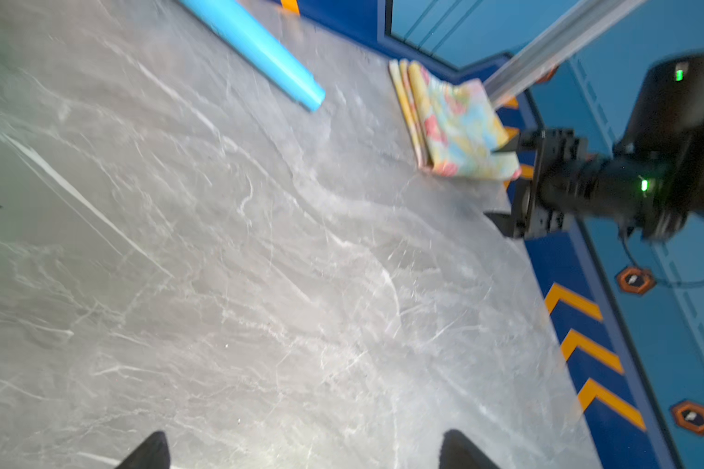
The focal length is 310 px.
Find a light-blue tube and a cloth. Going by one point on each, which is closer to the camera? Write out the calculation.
Light-blue tube: pixel (301, 89), depth ≈ 33.6 cm
Cloth: pixel (455, 128), depth ≈ 49.7 cm
Comparison: 33.6 < 49.7
Closer to the camera: light-blue tube
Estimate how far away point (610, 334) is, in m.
0.53
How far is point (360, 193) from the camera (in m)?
0.37
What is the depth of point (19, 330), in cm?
18.4
